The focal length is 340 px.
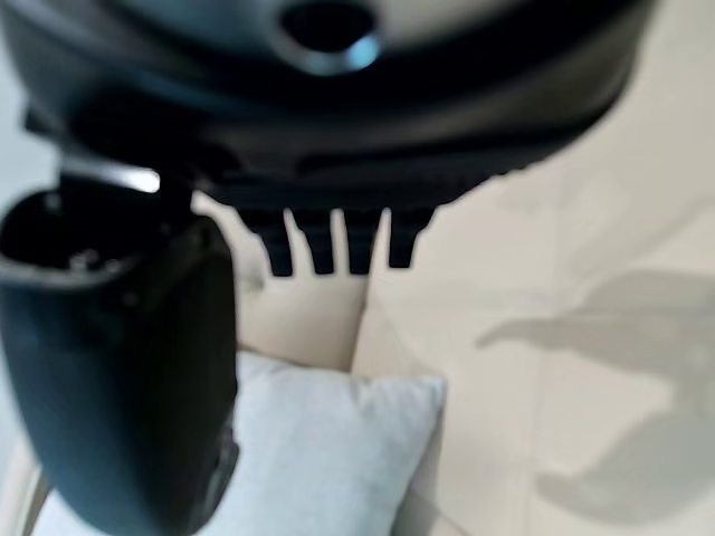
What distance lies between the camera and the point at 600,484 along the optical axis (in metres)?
0.228

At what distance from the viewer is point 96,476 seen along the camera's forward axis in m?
0.057

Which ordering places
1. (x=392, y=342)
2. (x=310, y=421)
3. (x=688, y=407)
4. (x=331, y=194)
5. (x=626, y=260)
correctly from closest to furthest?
(x=331, y=194), (x=688, y=407), (x=626, y=260), (x=310, y=421), (x=392, y=342)

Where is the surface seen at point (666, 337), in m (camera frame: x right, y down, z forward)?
(0.198, 0.038, 0.211)

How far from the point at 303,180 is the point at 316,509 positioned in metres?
0.339

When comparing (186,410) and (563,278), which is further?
(563,278)

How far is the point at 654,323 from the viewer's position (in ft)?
0.717

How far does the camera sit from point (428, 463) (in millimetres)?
321

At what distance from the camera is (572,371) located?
259 mm

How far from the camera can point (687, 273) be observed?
8.17 inches

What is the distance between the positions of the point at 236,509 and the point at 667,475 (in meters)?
0.342

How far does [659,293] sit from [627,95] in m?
0.163

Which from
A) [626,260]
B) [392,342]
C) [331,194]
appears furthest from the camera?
[392,342]

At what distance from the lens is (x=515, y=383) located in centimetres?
30.3

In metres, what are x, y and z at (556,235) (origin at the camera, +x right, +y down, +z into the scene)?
(0.179, -0.038, 0.297)

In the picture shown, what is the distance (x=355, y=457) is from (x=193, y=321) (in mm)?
301

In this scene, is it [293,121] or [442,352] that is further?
[442,352]

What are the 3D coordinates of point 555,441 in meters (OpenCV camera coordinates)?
(0.156, 0.127, 0.260)

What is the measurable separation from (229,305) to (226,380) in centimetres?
1.8

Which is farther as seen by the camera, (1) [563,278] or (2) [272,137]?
(1) [563,278]

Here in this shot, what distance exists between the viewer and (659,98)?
24.3 centimetres

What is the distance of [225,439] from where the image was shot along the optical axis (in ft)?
0.265

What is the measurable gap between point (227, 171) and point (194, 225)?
12mm
